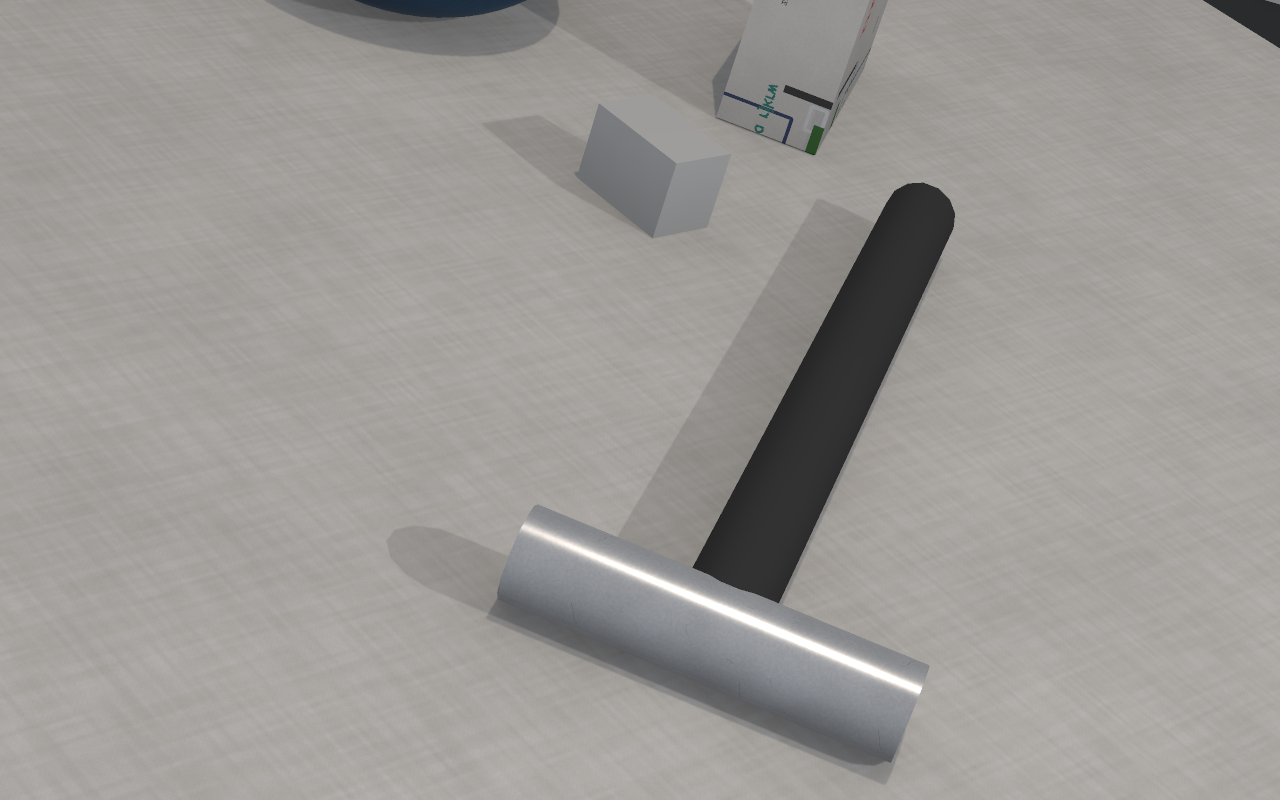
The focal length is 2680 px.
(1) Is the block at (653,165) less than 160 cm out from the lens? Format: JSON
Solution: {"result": true}
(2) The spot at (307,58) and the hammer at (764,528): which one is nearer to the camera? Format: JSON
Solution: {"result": "hammer at (764,528)"}
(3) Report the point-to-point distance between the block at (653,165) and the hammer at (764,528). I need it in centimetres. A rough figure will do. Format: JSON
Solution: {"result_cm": 20}
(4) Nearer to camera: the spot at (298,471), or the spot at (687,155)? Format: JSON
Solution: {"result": "spot at (298,471)"}
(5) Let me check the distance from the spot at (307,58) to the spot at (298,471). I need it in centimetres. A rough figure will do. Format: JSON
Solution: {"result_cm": 25}
